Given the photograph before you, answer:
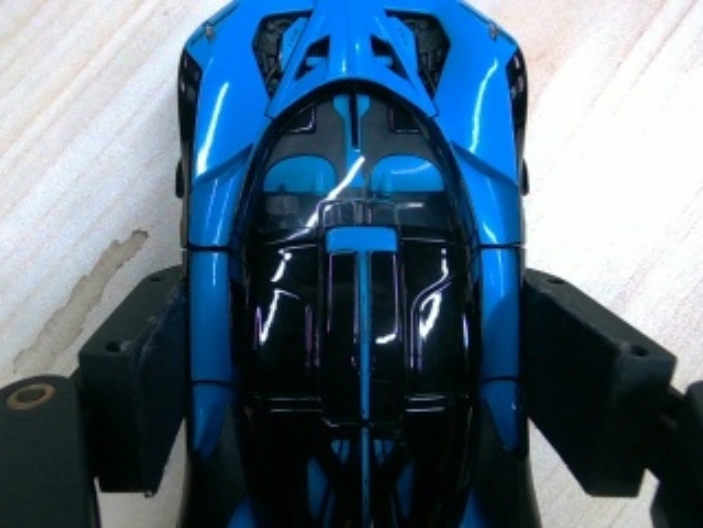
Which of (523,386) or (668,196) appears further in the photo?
(668,196)

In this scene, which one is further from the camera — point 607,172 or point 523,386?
point 607,172

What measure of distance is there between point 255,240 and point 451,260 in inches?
1.27

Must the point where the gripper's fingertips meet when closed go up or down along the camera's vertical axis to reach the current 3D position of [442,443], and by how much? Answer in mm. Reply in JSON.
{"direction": "down", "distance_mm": 20}

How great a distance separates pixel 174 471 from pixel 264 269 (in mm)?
53

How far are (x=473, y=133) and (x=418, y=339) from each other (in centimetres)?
3.6

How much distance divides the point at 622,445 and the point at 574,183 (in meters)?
0.070

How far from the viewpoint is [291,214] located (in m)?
0.079

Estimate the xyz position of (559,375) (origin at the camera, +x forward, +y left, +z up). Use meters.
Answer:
(0.077, -0.032, -0.017)

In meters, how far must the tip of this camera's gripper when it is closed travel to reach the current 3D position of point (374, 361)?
0.040

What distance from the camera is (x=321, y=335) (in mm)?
75

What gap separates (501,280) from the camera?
0.267 feet

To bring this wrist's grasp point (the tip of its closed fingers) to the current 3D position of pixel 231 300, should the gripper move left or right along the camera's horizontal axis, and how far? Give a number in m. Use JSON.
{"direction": "left", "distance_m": 0.019}

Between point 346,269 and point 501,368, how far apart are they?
0.100 ft

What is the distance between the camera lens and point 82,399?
0.197 ft

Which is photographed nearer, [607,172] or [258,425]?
[258,425]

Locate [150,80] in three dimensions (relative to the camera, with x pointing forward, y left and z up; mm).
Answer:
(117, 51, 47)

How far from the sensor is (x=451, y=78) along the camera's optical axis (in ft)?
0.276

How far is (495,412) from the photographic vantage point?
78 millimetres

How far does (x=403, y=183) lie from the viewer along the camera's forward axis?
0.265ft

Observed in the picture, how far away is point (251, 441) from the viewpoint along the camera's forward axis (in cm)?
7.4

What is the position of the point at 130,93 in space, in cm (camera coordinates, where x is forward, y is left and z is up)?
(11.6, 5.6, 4.3)

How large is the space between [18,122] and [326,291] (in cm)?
9.8

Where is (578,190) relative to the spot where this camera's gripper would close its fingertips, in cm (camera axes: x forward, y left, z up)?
(0.7, -5.6, 2.5)

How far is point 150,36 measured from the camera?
117 millimetres
